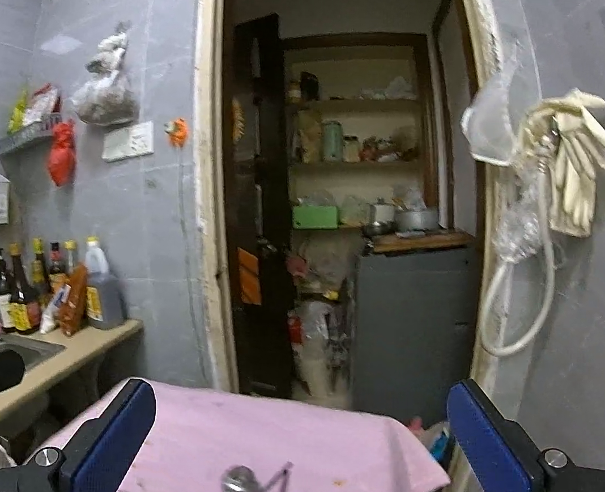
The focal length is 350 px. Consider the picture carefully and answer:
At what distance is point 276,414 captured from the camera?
1.553ft

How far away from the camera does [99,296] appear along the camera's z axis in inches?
31.55

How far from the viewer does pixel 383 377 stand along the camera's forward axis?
116.8cm

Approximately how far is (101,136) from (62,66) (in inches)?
14.43

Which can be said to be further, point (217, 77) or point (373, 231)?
point (373, 231)

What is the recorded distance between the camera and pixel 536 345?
69.1 cm

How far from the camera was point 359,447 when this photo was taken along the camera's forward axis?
15.87 inches

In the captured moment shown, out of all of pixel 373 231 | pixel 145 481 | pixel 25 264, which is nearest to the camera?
pixel 145 481

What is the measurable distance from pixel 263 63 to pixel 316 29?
56.4cm

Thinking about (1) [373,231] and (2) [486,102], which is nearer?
(2) [486,102]

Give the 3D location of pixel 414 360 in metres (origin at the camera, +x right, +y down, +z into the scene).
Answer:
(0.400, 0.397, 1.149)

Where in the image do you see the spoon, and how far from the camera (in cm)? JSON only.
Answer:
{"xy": [234, 491], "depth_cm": 31.6}

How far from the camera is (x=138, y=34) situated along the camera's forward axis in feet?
2.607

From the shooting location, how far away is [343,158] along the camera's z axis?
1.984 metres

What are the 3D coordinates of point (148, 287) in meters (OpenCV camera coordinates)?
(-0.421, 0.106, 0.884)

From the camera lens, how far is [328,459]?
1.252 ft

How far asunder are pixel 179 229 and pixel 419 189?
59.36 inches

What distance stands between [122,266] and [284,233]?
1.006 metres
